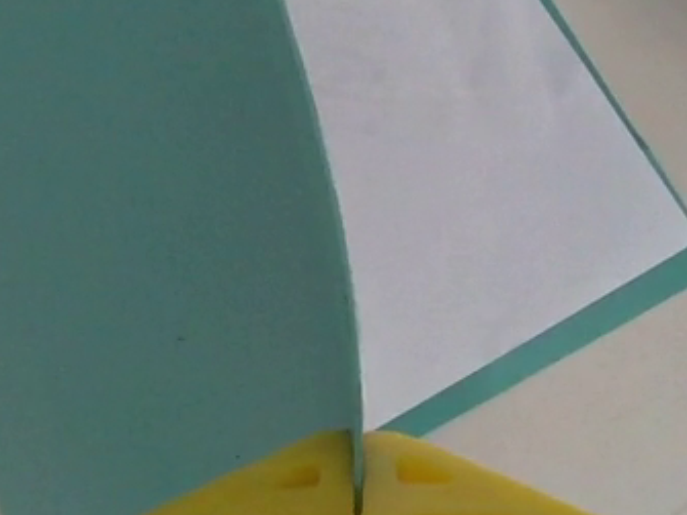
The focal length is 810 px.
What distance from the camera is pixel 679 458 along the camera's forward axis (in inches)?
10.58

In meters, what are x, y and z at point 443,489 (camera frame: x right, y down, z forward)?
(0.010, 0.022, 0.079)

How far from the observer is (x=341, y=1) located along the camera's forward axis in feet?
0.959

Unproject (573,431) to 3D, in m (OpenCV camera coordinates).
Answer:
(0.075, 0.057, 0.271)

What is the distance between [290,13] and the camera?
0.961 feet

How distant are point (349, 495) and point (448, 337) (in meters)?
0.201

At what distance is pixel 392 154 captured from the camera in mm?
284

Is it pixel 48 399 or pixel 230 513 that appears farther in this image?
pixel 48 399

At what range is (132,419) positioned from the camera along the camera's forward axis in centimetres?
25.4

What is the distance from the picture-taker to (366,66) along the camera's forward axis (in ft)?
0.947

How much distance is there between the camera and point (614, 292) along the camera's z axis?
274 millimetres

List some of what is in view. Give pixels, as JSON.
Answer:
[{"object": "folder", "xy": [62, 95]}]

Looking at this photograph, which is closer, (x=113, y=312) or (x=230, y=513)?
(x=230, y=513)

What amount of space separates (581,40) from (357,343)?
0.135 m

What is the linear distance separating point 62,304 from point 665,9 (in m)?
0.234

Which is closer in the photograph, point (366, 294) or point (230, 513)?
point (230, 513)

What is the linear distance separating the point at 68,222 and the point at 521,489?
0.687ft

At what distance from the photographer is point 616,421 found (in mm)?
271
